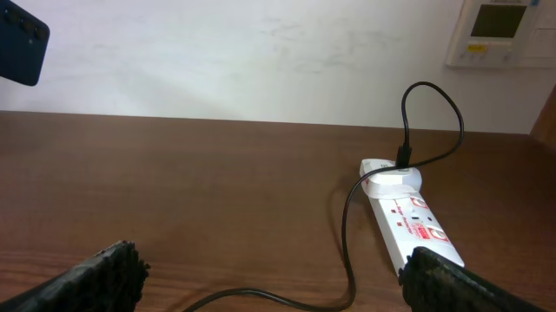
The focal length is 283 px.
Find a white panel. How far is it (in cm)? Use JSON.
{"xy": [499, 31], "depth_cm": 52.8}
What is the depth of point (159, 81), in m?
0.595
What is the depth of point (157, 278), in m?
0.277
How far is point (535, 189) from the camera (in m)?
0.443
